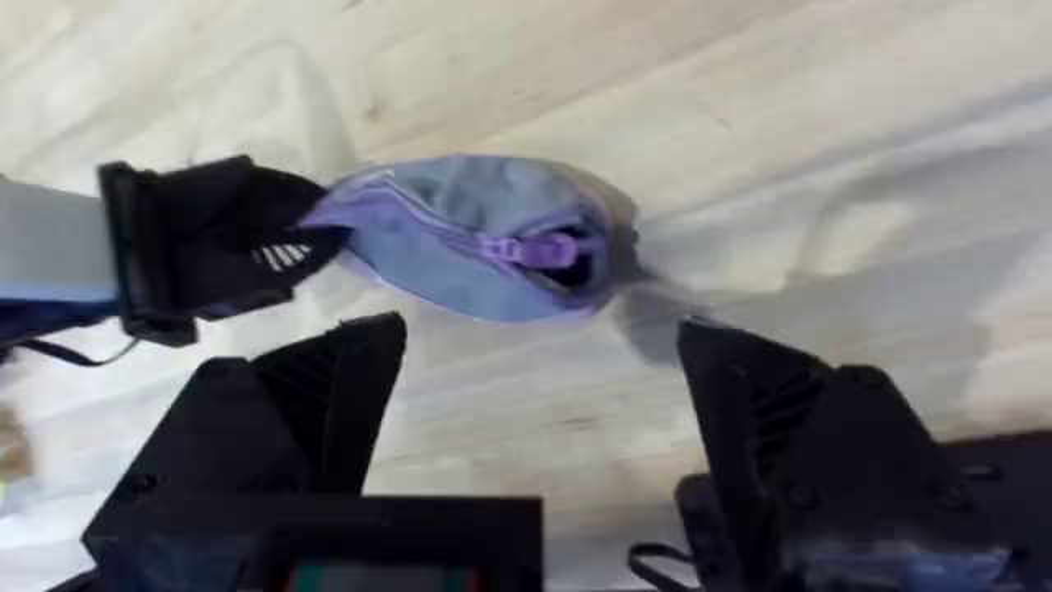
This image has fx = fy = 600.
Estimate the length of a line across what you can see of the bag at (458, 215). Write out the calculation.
Actual size ≈ 9.5 cm
Edges: (454, 309), (461, 155)
Size in the image = √((461 - 454)² + (309 - 155)²) = 154 px
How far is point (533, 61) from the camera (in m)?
0.39
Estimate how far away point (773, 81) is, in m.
0.33
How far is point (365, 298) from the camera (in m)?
0.46
